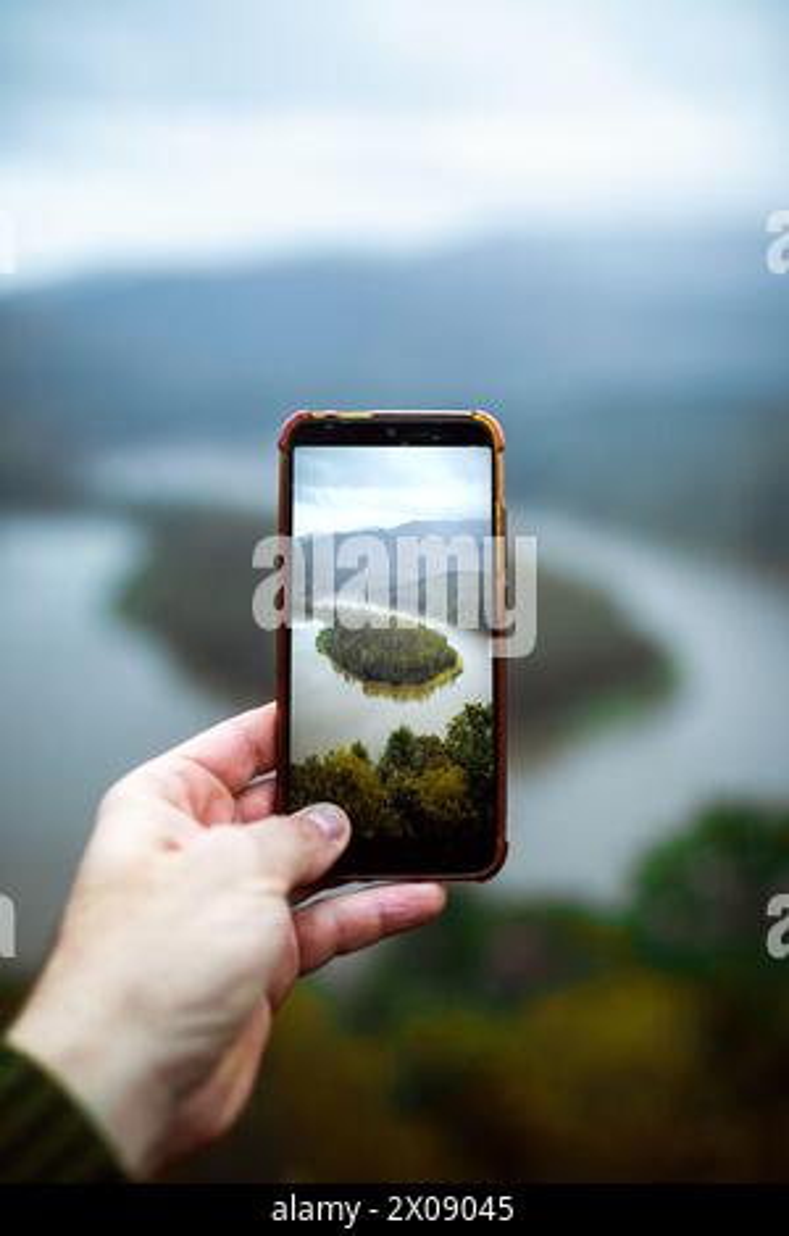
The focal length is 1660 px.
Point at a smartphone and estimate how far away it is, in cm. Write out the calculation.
Position in the image: (395, 637)
Edge pixels: (380, 411), (406, 874)
Size in the image = √((406 - 380)² + (874 - 411)²) = 464 px
True size ≈ 15.8 cm
Depth = focal length · true size / size in the image = 1660 · 15.8 / 464 = 56.5 cm
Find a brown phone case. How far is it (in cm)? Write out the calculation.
Position in the image: (498, 664)
Edge pixels: (387, 411), (408, 879)
Size in the image = √((408 - 387)² + (879 - 411)²) = 468 px
True size ≈ 15.9 cm
Depth = focal length · true size / size in the image = 1660 · 15.9 / 468 = 56.4 cm
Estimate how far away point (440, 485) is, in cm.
56.5
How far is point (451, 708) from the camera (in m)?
0.57
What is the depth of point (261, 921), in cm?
48.7
